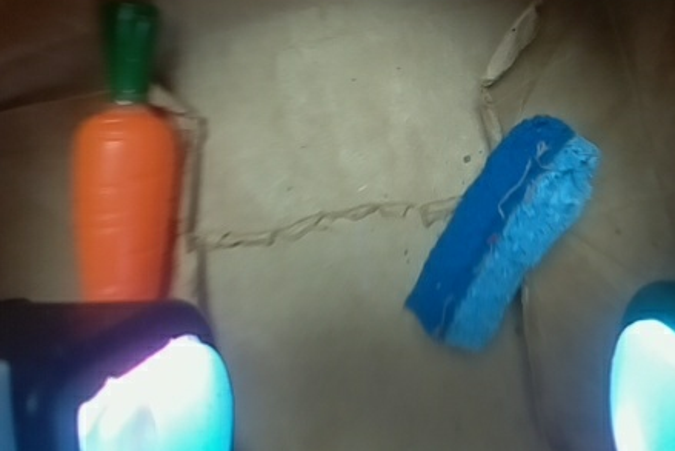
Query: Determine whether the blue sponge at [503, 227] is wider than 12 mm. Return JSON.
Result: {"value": true}
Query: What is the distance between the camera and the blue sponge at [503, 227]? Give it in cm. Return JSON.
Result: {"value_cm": 14}
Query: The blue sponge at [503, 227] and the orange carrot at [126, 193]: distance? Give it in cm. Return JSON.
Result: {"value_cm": 11}
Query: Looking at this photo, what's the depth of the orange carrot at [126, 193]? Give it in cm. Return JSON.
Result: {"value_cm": 15}
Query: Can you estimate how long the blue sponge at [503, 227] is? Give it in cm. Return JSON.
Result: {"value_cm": 7}
